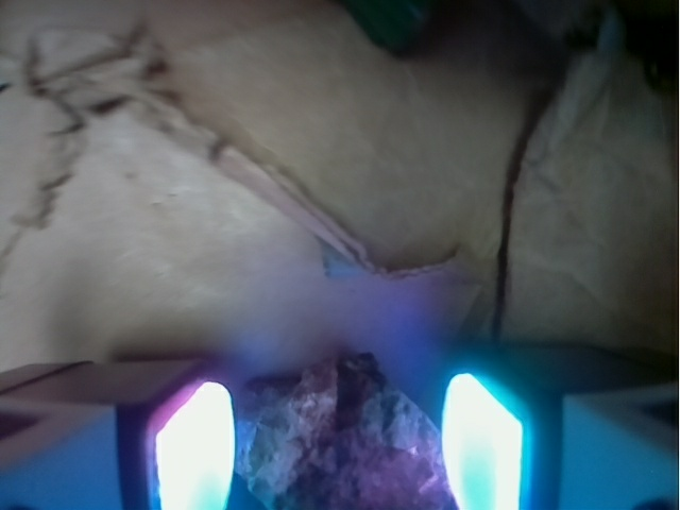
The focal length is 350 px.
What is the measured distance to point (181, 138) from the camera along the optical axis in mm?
66

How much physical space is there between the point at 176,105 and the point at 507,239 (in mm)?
72

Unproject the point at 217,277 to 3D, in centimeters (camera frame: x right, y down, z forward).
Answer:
(-2.1, 0.4, 7.0)

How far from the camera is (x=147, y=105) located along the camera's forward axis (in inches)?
2.57

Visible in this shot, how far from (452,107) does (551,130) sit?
22 mm

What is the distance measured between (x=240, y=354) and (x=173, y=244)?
2.6cm

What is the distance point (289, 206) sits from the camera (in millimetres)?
69

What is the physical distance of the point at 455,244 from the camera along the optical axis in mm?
72

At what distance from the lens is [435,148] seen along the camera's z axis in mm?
69

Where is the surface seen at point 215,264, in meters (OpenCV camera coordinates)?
(-0.022, 0.001, 0.070)

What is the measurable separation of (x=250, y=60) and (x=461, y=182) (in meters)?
0.048

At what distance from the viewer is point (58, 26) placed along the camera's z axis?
0.202 ft

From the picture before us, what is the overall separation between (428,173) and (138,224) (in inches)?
2.30

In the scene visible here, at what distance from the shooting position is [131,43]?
0.208 ft

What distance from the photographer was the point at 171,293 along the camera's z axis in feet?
0.229

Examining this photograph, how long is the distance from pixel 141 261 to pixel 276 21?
0.054 m

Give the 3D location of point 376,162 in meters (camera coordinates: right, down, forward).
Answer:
(0.011, -0.019, 0.069)

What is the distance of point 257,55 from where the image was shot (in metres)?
0.065
